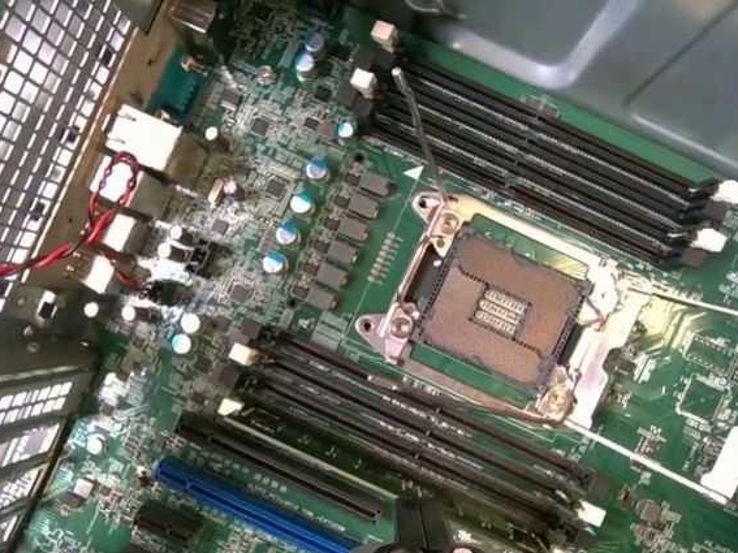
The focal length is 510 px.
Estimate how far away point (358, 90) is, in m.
0.21
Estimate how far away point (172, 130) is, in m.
0.18
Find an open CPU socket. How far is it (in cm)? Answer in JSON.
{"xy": [504, 314], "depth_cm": 21.2}
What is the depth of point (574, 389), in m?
0.20
